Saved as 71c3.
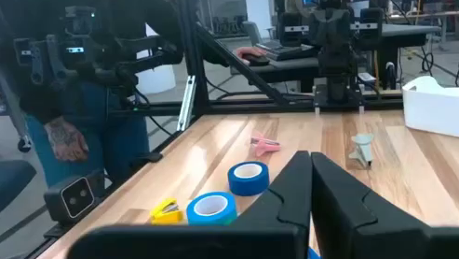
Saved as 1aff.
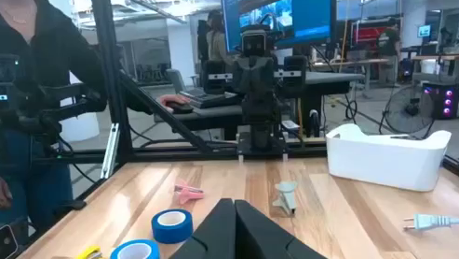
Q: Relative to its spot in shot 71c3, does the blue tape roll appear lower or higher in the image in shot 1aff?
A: lower
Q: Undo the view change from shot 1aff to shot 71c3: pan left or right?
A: right
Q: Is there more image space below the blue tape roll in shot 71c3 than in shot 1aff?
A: yes
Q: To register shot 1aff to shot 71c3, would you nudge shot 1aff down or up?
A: up
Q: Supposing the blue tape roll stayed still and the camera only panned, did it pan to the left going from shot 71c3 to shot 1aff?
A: no
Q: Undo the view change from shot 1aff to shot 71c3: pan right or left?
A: right
